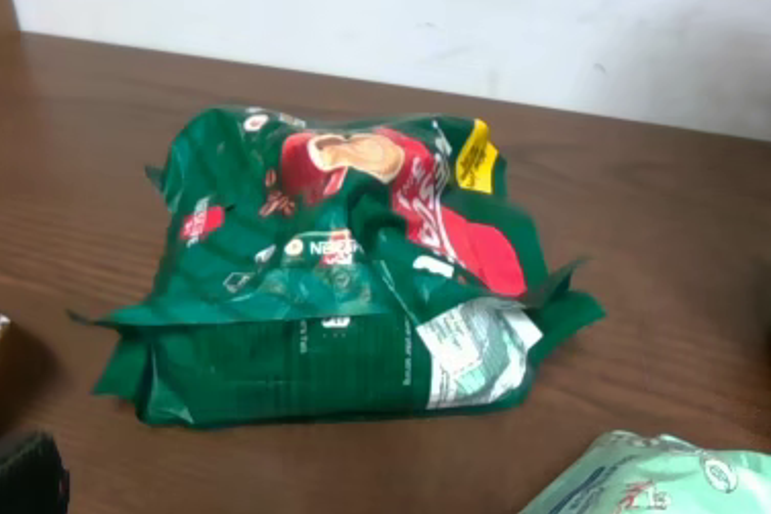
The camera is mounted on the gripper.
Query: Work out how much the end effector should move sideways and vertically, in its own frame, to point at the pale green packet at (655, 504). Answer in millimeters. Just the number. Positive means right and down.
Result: 88, 100
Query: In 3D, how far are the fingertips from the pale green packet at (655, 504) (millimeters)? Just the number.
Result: 158
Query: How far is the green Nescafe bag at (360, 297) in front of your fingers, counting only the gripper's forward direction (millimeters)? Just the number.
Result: 166
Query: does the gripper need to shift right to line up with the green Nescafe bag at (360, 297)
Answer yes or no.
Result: No.
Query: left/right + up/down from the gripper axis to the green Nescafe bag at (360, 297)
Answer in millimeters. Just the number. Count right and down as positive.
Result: -10, 72
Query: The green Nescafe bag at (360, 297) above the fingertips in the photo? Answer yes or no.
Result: Yes.
